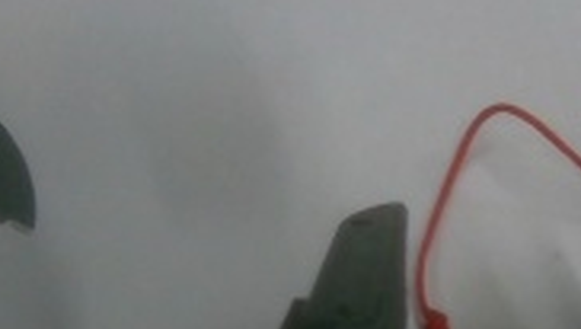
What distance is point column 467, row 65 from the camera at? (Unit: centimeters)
Close to 14.3 centimeters.
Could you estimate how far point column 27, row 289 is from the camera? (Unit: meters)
That's 0.136 meters.
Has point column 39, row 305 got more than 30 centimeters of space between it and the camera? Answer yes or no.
No
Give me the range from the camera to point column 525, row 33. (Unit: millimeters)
It's roughly 144 millimeters from the lens.
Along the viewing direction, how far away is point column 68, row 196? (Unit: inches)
5.7 inches.
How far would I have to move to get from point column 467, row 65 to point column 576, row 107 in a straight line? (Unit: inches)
Roughly 1.0 inches in a straight line.
